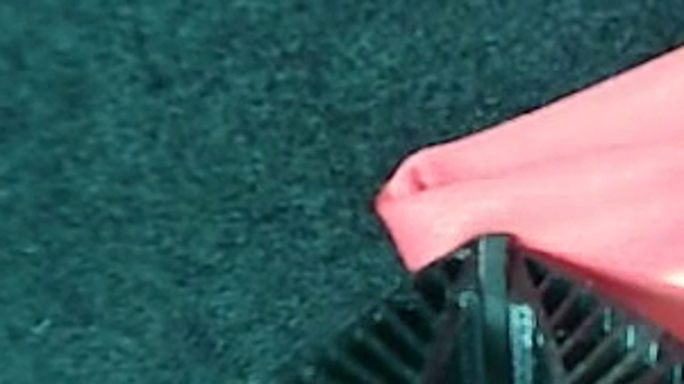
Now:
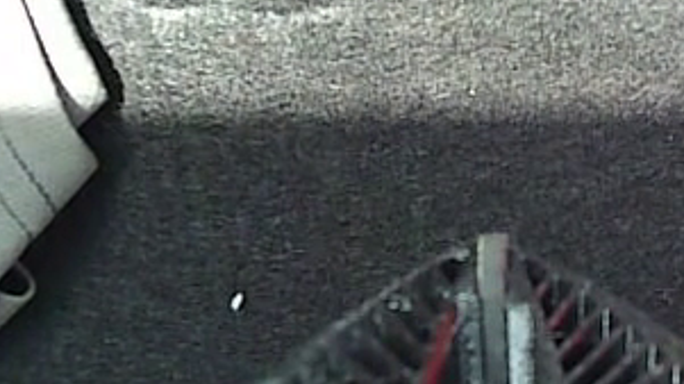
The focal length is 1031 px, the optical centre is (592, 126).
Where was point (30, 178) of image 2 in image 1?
out of view
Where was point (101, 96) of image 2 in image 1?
out of view
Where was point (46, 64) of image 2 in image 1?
out of view
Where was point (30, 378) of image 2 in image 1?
out of view
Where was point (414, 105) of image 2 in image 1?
out of view
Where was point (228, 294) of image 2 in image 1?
out of view
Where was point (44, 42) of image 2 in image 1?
out of view
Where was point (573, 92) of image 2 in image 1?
out of view
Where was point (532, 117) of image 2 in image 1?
out of view
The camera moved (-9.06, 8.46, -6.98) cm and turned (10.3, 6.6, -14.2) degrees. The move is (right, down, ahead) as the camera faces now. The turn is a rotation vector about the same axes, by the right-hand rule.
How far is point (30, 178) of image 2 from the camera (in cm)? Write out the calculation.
Match in image 1: out of view, so can't triangulate
Estimated depth ≈ 18.7 cm
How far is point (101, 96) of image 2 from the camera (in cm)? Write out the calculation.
Match in image 1: out of view, so can't triangulate
Estimated depth ≈ 19.2 cm
